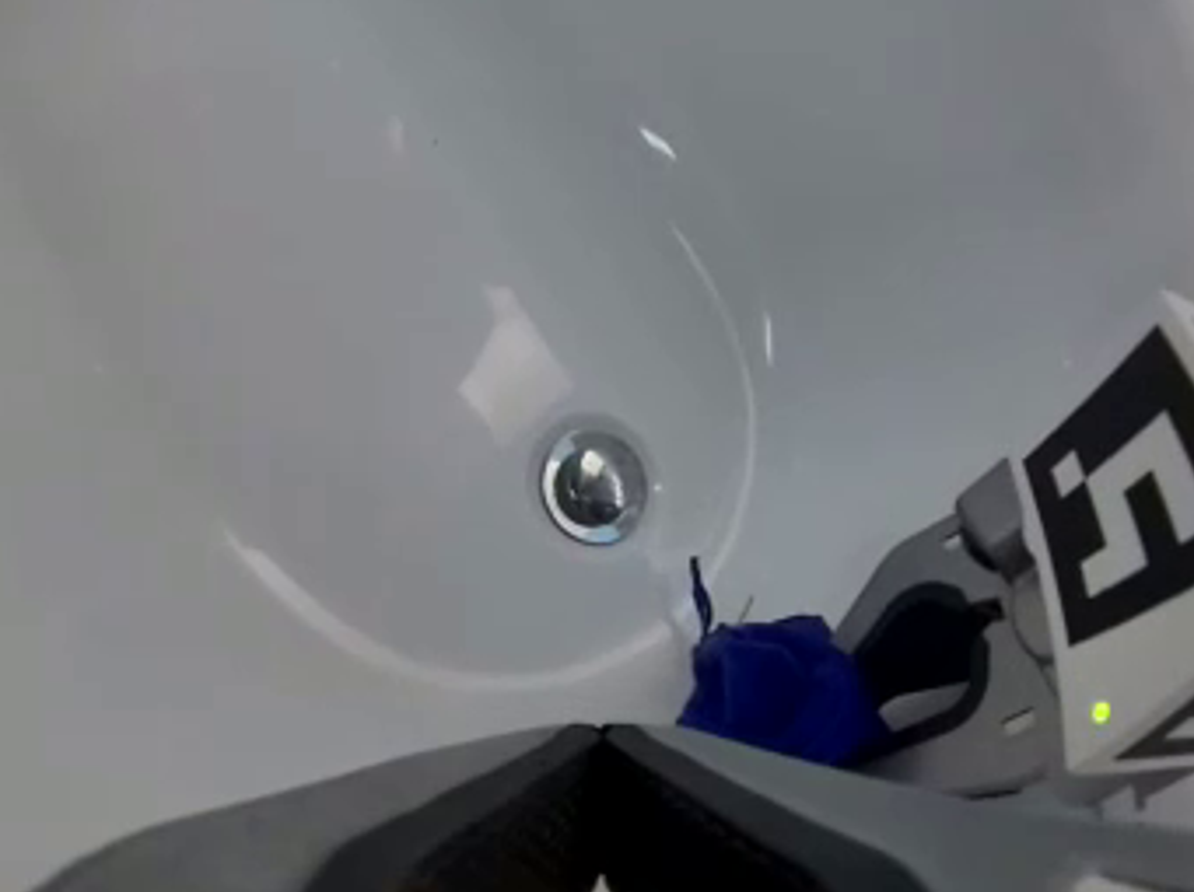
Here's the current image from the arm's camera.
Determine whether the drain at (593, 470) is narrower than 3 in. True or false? True
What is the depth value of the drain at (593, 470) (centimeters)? 31.2
